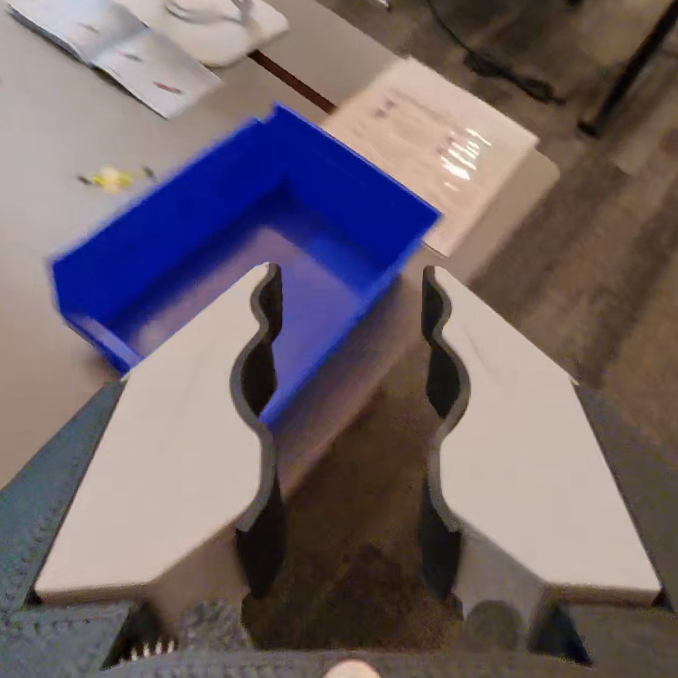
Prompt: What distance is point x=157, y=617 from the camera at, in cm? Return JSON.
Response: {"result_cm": 6}

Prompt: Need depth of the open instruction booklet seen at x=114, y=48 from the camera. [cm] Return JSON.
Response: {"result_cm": 69}

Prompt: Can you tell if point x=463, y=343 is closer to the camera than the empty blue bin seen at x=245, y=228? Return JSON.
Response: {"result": true}

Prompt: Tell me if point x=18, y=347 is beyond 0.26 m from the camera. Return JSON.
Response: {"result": true}

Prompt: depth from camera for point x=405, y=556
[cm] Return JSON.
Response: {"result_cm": 116}

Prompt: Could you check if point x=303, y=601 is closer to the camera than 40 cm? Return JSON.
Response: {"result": false}

